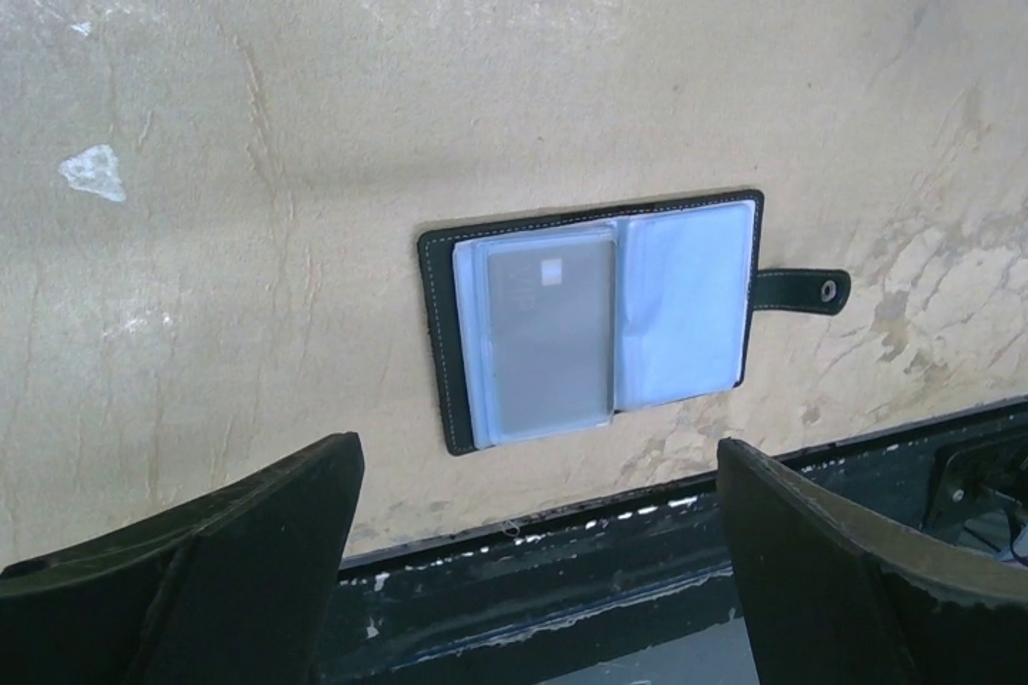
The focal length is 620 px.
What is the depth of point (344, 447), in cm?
13.6
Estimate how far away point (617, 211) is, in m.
0.261
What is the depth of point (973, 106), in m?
0.312
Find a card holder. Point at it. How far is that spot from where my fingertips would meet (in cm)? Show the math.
Where the fingertips would meet: at (536, 449), depth ≈ 14.8 cm
Card holder: at (607, 296), depth ≈ 27.0 cm
Forward = object depth - fingertip depth = 27.0 - 14.8 = 12.2 cm
Right of the fingertips ≈ 2.5 cm
Down from the fingertips ≈ -4.7 cm
Total distance = √(forward² + right² + down²) = √(12.2² + 2.5² + (-4.7)²) = 13.3 cm
